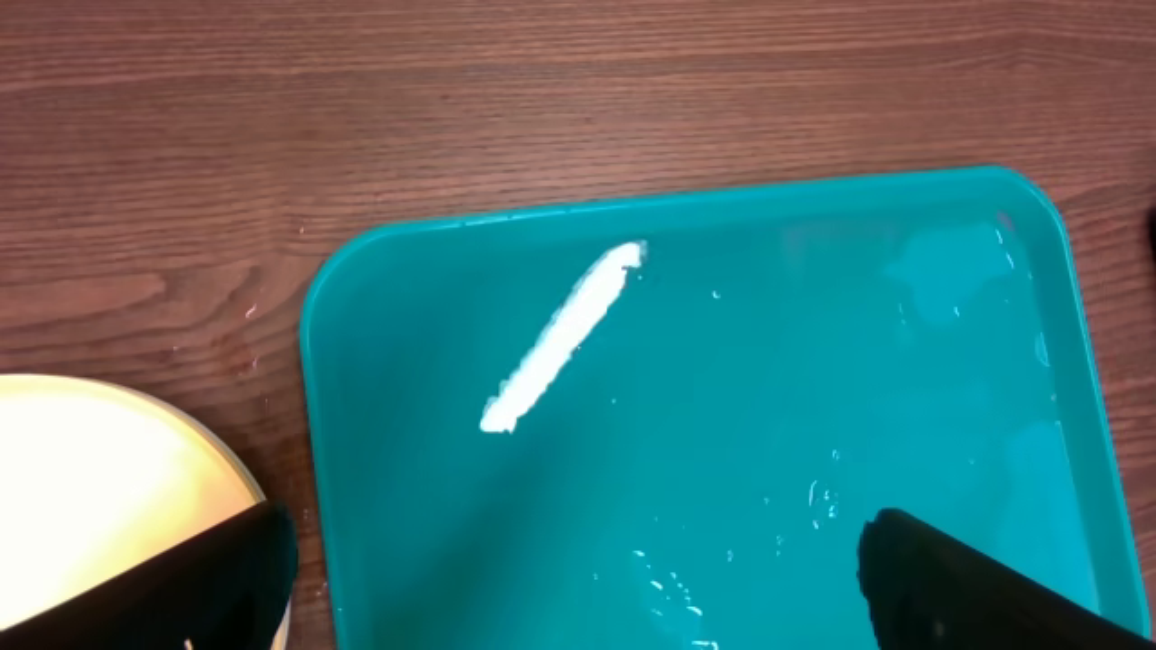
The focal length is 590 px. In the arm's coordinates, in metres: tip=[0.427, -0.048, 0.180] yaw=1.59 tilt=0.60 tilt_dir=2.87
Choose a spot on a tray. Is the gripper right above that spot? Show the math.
Tray: pixel (640, 385)
Where the gripper would land: (498, 442)
Error right in the picture ≈ 0.069 m
Error up in the picture ≈ 0.028 m
Picture right, in the arm's axes = (cos(yaw), sin(yaw)) = (cos(1.59), sin(1.59)) = (-0.019, 1.000)
Picture up, in the arm's axes = (-sin(yaw), cos(yaw)) = (-1.000, -0.019)
Move = error right × picture right + error up × picture up = 0.069 × (-0.019, 1.000) + 0.028 × (-1.000, -0.019) = (-0.029, 0.068) m
Goal = tip + move = (0.427, -0.048) + (-0.029, 0.068) = (0.398, 0.020) m
Distance to move = √((-0.029)² + 0.068²) = 0.074 m
Lined up (within 0.02 m)? 0.074 ≥ 0.02, so no
